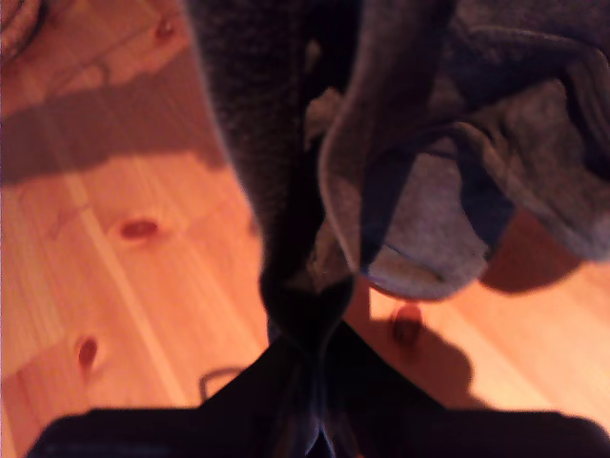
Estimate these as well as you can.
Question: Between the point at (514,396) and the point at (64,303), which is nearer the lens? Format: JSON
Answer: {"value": "point at (514,396)"}

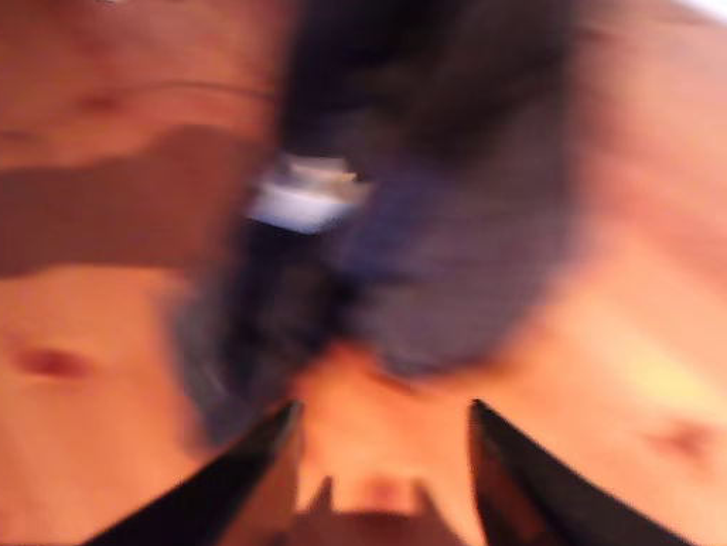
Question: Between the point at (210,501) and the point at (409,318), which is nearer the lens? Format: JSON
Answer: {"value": "point at (210,501)"}

